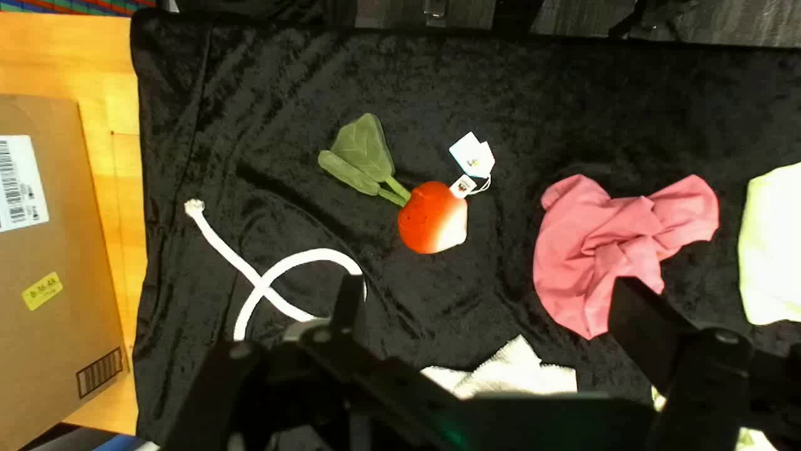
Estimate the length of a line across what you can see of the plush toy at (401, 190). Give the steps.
Actual size ~ 18.8 cm
Edges: (338, 132), (459, 243)
Size in pixels = sqrt((459 - 338)**2 + (243 - 132)**2) = 164 px
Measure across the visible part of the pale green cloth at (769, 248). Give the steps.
Actual size ~ 16.5 cm
Edges: (769, 172), (769, 322)
Size in pixels = 322 - 172 = 150 px
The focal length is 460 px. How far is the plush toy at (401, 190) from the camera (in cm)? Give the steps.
Distance from the camera = focal length * actual size / size in pixels = 460 * 18.8 / 164 = 52.7 cm
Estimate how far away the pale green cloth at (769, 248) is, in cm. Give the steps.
Distance from the camera = focal length * actual size / size in pixels = 460 * 16.5 / 150 = 50.6 cm
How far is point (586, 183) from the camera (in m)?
0.50
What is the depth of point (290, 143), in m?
0.57
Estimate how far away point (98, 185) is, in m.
0.63
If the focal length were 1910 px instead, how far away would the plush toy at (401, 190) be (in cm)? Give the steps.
Distance from the camera = focal length * actual size / size in pixels = 1910 * 18.8 / 164 = 219.0 cm
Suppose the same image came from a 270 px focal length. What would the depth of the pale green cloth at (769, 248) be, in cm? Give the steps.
Distance from the camera = focal length * actual size / size in pixels = 270 * 16.5 / 150 = 29.7 cm
